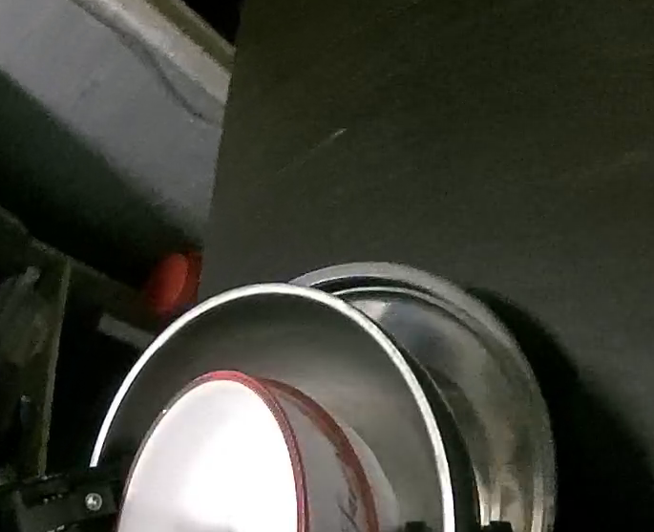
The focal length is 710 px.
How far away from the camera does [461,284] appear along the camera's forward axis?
0.273m

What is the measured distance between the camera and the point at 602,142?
0.263 metres

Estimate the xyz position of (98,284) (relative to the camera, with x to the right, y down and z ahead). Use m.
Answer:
(-0.420, 0.023, 1.264)

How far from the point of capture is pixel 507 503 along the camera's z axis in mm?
179

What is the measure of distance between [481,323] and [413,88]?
16.9 cm

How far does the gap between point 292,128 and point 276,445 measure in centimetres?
25.7

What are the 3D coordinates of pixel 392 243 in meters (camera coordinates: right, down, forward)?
(0.028, -0.010, 0.303)

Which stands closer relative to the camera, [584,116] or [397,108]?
[584,116]

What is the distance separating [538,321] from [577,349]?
0.019 metres

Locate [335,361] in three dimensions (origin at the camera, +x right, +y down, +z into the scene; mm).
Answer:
(2, 24, 179)

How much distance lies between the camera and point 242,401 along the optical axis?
0.528 feet

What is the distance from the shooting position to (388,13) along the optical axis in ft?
1.242

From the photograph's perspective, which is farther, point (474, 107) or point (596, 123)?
point (474, 107)

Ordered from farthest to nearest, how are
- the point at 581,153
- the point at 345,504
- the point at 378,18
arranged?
the point at 378,18, the point at 581,153, the point at 345,504

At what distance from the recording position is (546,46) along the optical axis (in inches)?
11.89

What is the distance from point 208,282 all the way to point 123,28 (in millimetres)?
716

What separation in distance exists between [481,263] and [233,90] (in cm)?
23.0

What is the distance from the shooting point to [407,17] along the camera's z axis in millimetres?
368

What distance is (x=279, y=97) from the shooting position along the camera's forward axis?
40.1 cm

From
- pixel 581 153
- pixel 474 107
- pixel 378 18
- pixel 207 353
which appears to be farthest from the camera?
pixel 378 18

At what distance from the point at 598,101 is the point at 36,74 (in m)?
0.943

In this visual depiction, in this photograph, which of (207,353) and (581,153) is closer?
(207,353)

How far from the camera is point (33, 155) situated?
114.7 cm
